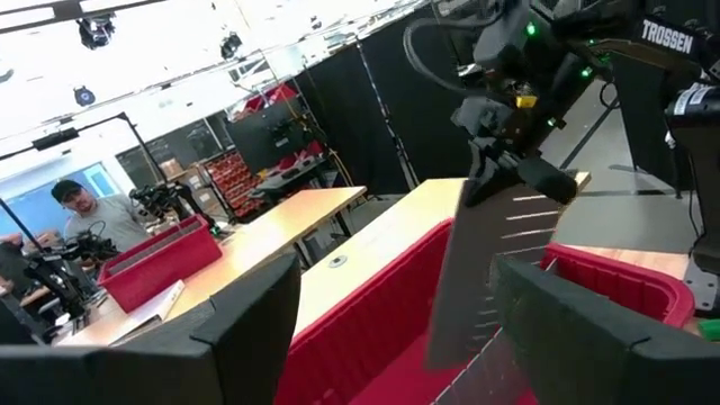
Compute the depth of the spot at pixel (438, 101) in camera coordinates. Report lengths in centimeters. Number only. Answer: 335.2
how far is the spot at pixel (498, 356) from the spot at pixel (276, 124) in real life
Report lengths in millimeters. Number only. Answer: 2706
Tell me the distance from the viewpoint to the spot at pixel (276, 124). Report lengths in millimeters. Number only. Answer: 2937
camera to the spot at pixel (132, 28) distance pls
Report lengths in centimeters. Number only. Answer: 429.4
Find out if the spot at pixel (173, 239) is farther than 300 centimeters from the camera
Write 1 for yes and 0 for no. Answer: 0
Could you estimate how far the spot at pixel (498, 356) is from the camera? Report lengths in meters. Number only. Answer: 0.547
